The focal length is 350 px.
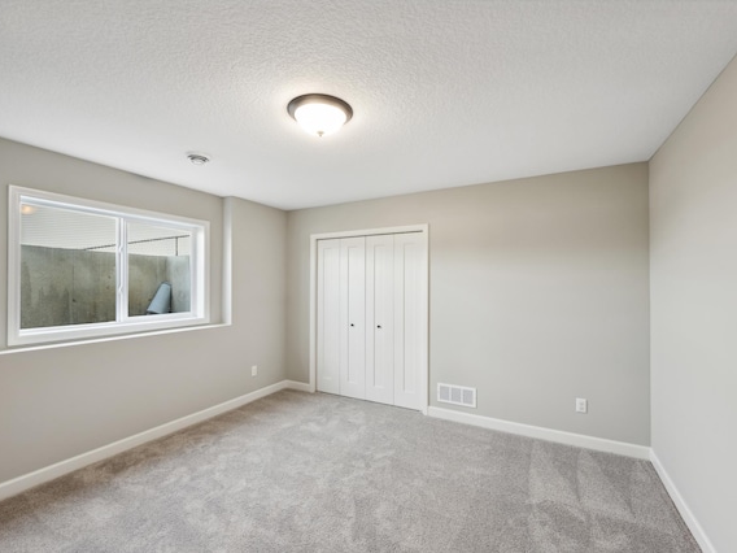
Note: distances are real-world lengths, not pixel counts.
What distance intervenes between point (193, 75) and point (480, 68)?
4.59 ft

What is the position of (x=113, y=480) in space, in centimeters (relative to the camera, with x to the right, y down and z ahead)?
(-185, 148, 251)

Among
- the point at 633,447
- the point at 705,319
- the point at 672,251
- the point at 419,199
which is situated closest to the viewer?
the point at 705,319

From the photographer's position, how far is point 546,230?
10.8 feet

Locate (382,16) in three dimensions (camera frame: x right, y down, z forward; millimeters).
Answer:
(52, -1002, 1344)

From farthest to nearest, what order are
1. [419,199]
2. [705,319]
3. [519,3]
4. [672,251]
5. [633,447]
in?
[419,199]
[633,447]
[672,251]
[705,319]
[519,3]

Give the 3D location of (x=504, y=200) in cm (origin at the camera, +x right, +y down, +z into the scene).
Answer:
(135, -76, 349)

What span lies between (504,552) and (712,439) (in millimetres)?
1238

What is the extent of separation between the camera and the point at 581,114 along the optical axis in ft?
7.05

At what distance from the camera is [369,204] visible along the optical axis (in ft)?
14.0

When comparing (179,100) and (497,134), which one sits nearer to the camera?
(179,100)

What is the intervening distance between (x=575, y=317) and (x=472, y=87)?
2.31 m

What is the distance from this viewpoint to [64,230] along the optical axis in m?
2.86

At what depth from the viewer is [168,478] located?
8.39 feet

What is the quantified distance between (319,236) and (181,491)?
305 centimetres

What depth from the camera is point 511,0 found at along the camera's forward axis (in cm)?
128

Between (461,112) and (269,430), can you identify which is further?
(269,430)

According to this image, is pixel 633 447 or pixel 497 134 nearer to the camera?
pixel 497 134

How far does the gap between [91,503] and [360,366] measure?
2708 millimetres

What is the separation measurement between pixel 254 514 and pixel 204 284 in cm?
250

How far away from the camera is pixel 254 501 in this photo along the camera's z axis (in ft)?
7.53

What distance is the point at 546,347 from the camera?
3263 millimetres

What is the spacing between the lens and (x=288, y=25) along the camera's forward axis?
139 cm
